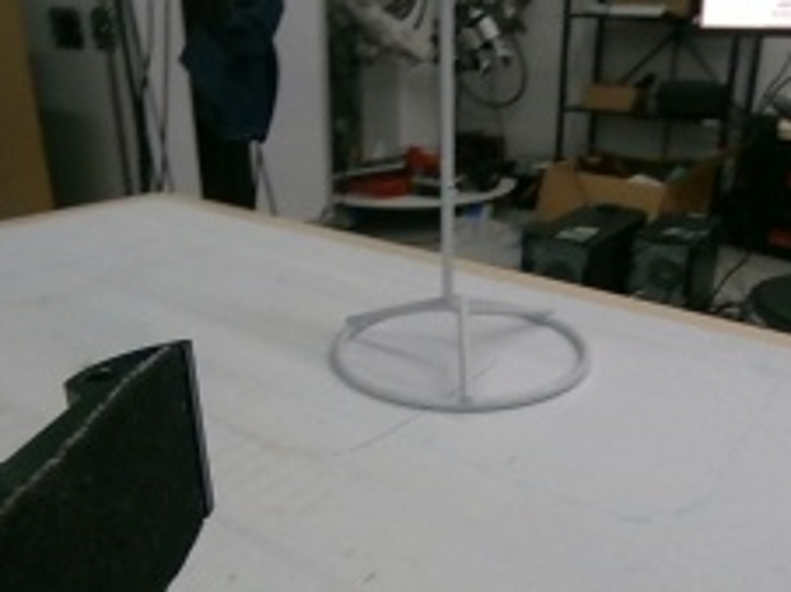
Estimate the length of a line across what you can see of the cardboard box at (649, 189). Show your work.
Real size: about 61.9 cm
Edges: (544, 189), (712, 189)
Apparent size = 712 - 544 = 168 px
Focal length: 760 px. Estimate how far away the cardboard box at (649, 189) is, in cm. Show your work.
Depth = focal length * real size / apparent size = 760 * 61.9 / 168 = 280.0 cm
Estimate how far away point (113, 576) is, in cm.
7.2
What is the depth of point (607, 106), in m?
3.189
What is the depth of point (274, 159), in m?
2.695
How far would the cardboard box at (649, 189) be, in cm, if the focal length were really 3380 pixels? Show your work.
Depth = focal length * real size / apparent size = 3380 * 61.9 / 168 = 1245.4 cm
